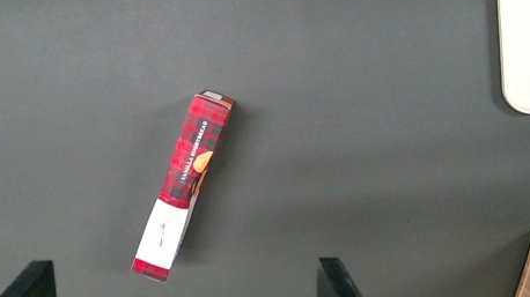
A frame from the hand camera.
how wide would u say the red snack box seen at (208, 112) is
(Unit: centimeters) approximately 4 cm
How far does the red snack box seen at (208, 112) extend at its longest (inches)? approximately 9 in
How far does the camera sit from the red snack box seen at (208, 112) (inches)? approximately 19 in
